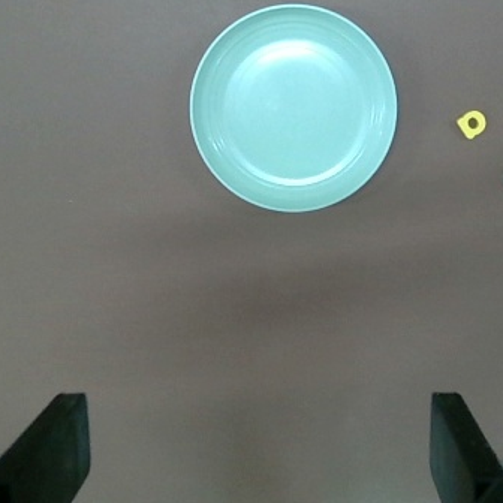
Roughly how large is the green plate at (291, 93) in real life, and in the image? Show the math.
Actual size ≈ 19.7 cm
Edges: (293, 5), (293, 211)
Size in the image = 211 - 5 = 206 px
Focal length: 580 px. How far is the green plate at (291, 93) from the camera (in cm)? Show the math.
Depth = focal length * actual size / size in the image = 580 * 19.7 / 206 = 55.5 cm
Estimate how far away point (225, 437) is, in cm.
65.0
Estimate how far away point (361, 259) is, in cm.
60.9
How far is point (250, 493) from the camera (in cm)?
66.4
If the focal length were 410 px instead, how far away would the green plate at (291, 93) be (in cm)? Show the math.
Depth = focal length * actual size / size in the image = 410 * 19.7 / 206 = 39.2 cm
